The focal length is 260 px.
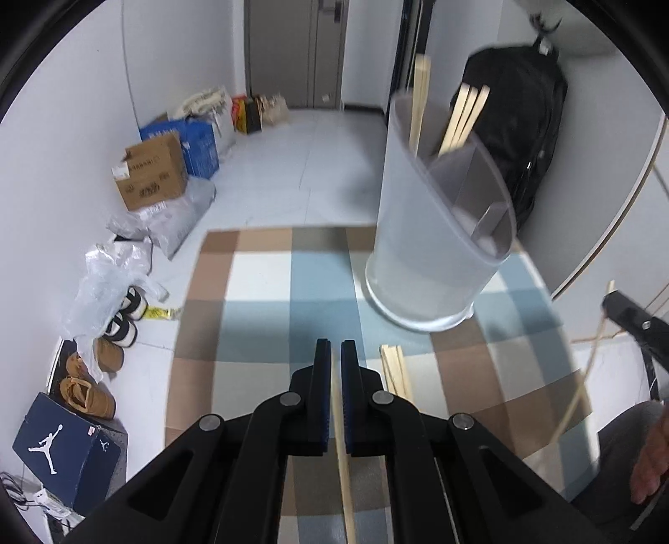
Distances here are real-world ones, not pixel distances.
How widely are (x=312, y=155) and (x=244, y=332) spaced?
1331mm

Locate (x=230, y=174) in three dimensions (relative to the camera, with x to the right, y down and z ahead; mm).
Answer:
(-530, -566, 1155)

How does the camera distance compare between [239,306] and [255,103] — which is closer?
[239,306]

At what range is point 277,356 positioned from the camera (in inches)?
8.53

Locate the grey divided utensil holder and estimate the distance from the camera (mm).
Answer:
(435,251), 158 mm

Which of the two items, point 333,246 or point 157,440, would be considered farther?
point 157,440

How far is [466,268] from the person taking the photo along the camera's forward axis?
0.522ft

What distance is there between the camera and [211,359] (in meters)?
0.21

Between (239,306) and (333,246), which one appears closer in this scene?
(239,306)

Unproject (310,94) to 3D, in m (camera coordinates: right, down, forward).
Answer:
(-0.210, -1.712, 1.838)

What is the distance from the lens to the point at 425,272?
17.7cm

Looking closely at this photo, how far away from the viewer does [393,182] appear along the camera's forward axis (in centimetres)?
15.3

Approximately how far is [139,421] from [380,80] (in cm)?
262.5

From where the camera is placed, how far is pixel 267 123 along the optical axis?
61.20 inches

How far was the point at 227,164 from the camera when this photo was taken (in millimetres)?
1222

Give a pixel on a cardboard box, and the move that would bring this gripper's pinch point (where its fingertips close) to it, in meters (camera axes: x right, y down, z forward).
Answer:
(153, 172), offset (-0.656, -0.447, 0.568)

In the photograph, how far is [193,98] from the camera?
896 mm

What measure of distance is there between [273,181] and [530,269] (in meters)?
1.10

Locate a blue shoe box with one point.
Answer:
[63, 448]

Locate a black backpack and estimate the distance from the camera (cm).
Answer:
(523, 126), 24.7 cm

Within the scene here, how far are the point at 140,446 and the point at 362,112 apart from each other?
2620 mm

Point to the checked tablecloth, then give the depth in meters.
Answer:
[259, 285], 0.261 meters

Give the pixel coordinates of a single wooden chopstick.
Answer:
[342, 452]
